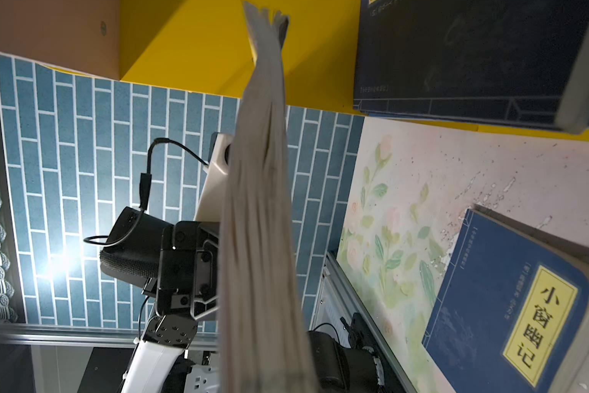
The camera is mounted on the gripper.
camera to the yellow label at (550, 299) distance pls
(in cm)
21.0 cm.
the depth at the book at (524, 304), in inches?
9.0 in.
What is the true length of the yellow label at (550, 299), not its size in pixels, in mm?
89 mm.
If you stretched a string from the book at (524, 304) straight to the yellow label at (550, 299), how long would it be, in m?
0.023 m.
